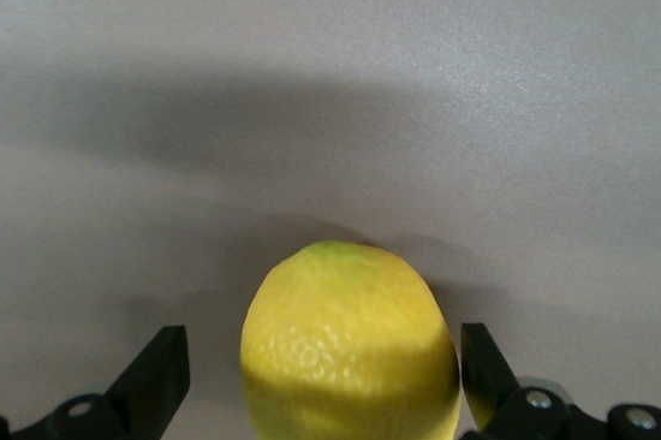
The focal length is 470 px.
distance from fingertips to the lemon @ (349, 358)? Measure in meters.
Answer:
0.05 meters
